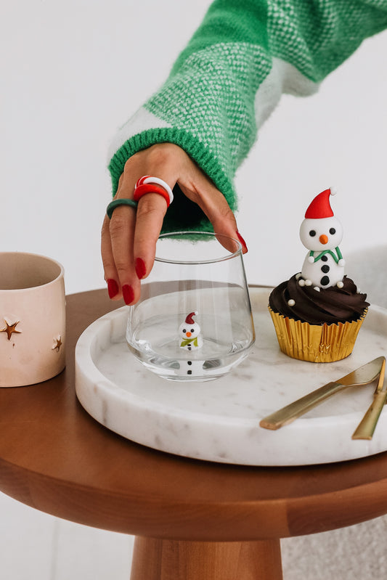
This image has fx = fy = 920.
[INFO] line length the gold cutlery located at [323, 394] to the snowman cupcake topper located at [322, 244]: 12.4 centimeters
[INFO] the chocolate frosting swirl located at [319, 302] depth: 64.6 centimeters
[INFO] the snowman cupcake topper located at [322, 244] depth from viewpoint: 64.9 centimeters
